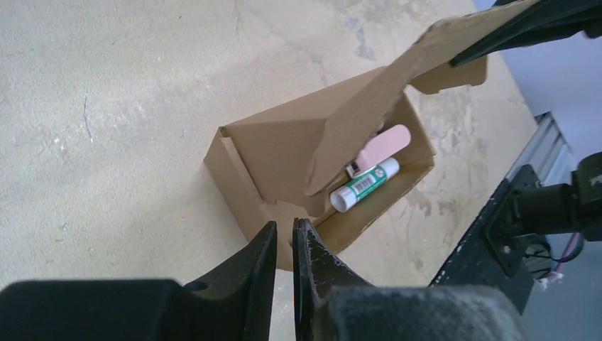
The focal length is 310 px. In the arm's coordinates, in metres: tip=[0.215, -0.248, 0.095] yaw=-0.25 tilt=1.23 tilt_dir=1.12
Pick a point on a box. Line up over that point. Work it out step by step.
Box: at (281, 153)
Going straight down, the gripper lands at: (235, 241)
Offset right in the image ~ -0.008 m (as if seen from straight overhead; perspective puts the point's pixel right of the landing spot)
Offset up in the image ~ 0.032 m
Image right, in the arm's axes = (cos(yaw), sin(yaw)) = (cos(-0.25), sin(-0.25)) = (0.969, -0.247)
Image up, in the arm's axes = (-sin(yaw), cos(yaw)) = (0.247, 0.969)
Move = offset right * image right + offset up * image up = -0.008 * (0.969, -0.247) + 0.032 * (0.247, 0.969) = (0.000, 0.033) m
New position = tip + move = (0.215, -0.248) + (0.000, 0.033) = (0.215, -0.215) m
Distance to move = sqrt(0.000**2 + 0.033**2) = 0.033 m
Lined up to begin with (within 0.02 m)? 0.033 >= 0.02, so no
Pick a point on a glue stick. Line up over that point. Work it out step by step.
Glue stick: at (346, 197)
Going straight down, the gripper lands at: (235, 241)
Offset right in the image ~ 0.087 m
Offset up in the image ~ 0.040 m
Image right, in the arm's axes = (cos(yaw), sin(yaw)) = (cos(-0.25), sin(-0.25)) = (0.969, -0.247)
Image up, in the arm's axes = (-sin(yaw), cos(yaw)) = (0.247, 0.969)
Move = offset right * image right + offset up * image up = 0.087 * (0.969, -0.247) + 0.040 * (0.247, 0.969) = (0.094, 0.017) m
New position = tip + move = (0.215, -0.248) + (0.094, 0.017) = (0.309, -0.231) m
Distance to move = sqrt(0.094**2 + 0.017**2) = 0.096 m
Lined up to begin with (within 0.02 m)? 0.096 >= 0.02, so no
